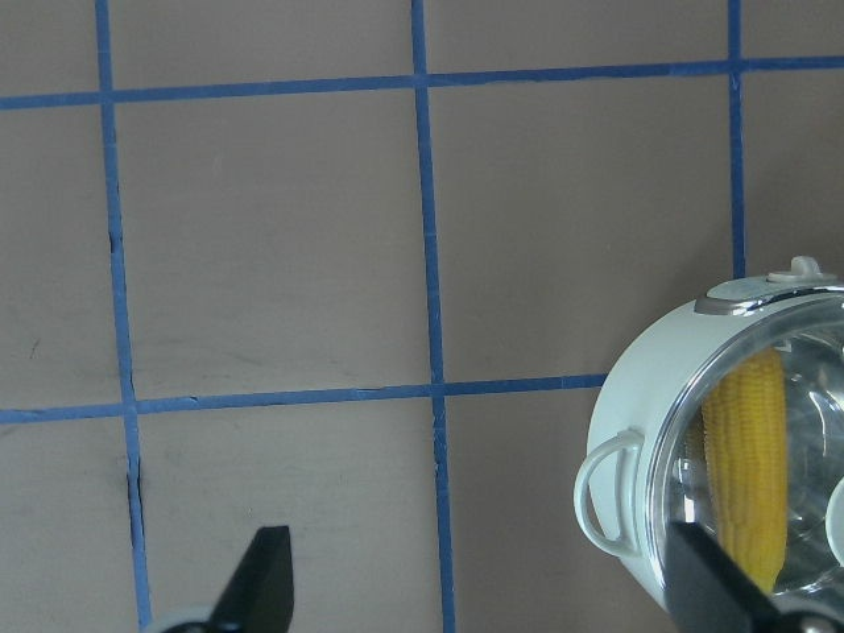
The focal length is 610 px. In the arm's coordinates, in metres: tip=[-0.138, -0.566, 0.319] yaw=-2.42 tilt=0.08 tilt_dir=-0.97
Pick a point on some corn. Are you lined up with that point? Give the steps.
Corn: at (745, 449)
Spot straight below the gripper: (438, 379)
Gap right in the image ≈ 0.196 m
Gap up in the image ≈ -0.036 m
Image right, in the arm's axes = (cos(yaw), sin(yaw)) = (cos(-2.42), sin(-2.42)) = (-0.751, -0.661)
Image up, in the arm's axes = (-sin(yaw), cos(yaw)) = (0.661, -0.751)
Move = gap right × image right + gap up × image up = 0.196 × (-0.751, -0.661) + (-0.036) × (0.661, -0.751) = (-0.171, -0.103) m
Target = tip + move = (-0.138, -0.566) + (-0.171, -0.103) = (-0.309, -0.669) m
Length of the move = √((-0.171)² + (-0.103)²) = 0.200 m
Lined up (within 0.02 m)? 0.200 ≥ 0.02, so no
